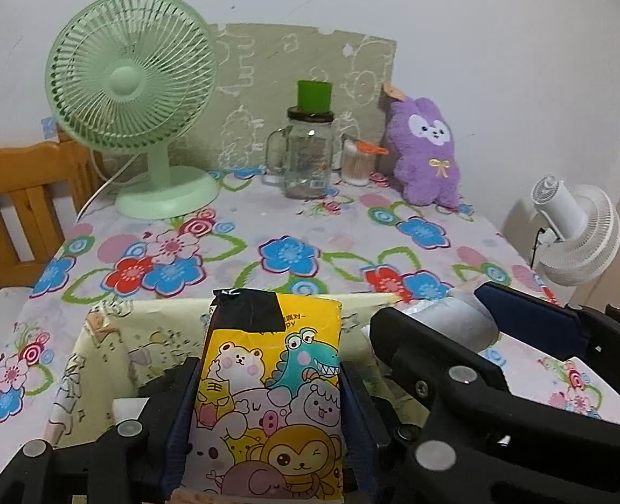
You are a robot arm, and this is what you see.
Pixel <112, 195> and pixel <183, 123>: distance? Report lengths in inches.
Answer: approx. 8.7 inches
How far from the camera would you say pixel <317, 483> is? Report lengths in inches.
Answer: approx. 3.1 inches
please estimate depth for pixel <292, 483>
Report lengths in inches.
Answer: approx. 3.1 inches
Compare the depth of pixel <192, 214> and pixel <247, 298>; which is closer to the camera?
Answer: pixel <247, 298>
